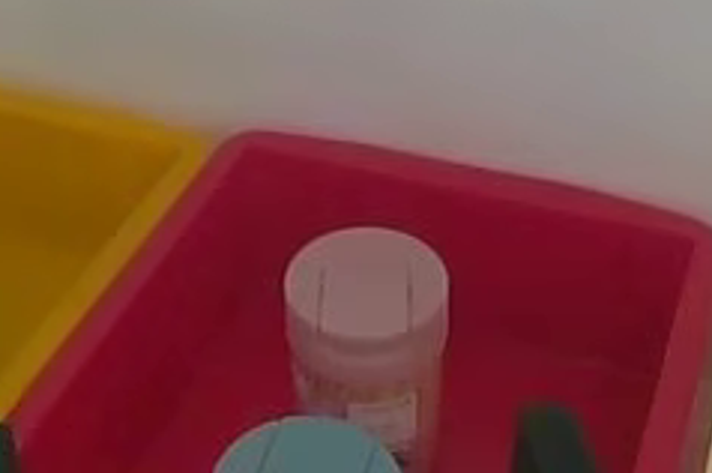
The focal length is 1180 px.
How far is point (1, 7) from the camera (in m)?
0.49
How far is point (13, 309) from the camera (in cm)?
48.1
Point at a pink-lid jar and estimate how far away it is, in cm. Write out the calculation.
Location: (369, 294)
Edges: (291, 357), (441, 357)
Apparent span = 441 - 291 = 150 px
True span ≈ 4.5 cm
Distance from the camera = focal length · true span / apparent span = 1180 · 4.5 / 150 = 35.4 cm
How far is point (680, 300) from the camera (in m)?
0.36
